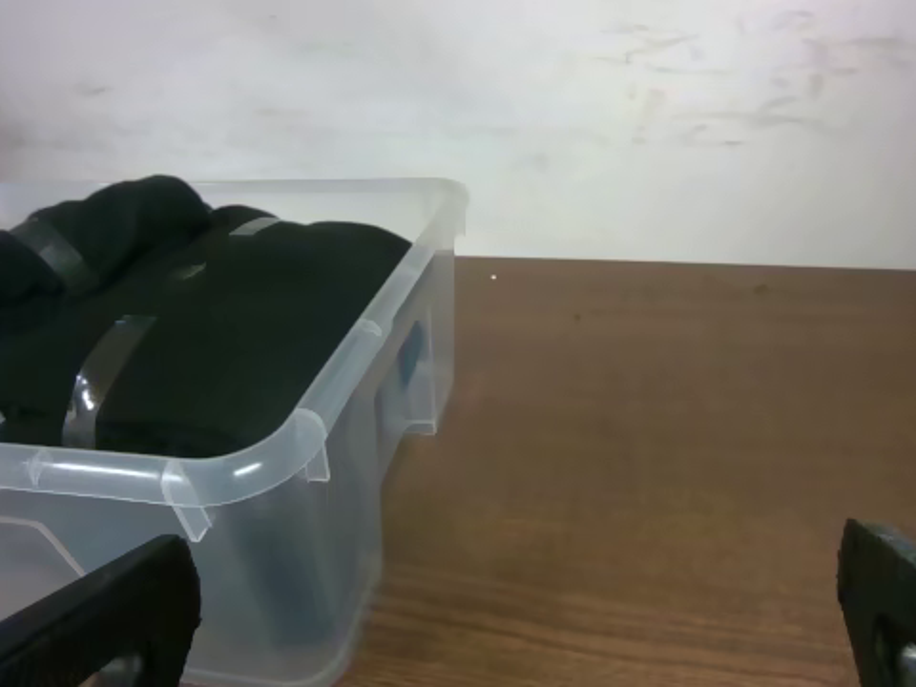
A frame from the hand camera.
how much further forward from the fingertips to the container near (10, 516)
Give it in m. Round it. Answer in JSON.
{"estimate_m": 0.09}

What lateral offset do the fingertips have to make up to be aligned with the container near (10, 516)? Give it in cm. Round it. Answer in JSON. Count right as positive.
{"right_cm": -16}

